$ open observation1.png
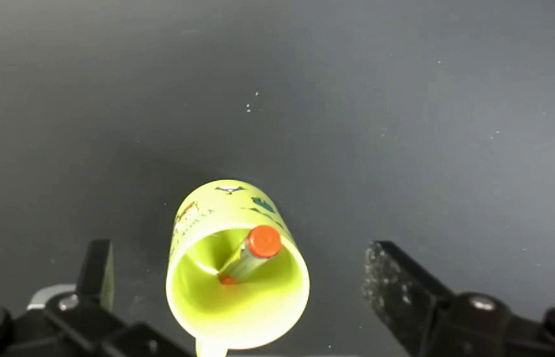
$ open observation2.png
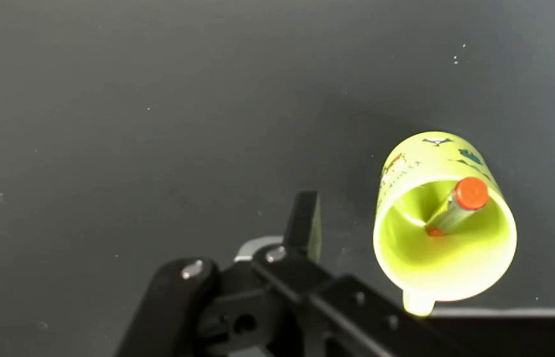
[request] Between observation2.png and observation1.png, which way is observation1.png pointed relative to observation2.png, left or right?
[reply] right
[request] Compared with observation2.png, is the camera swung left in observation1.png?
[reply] no
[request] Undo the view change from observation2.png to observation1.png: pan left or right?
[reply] left
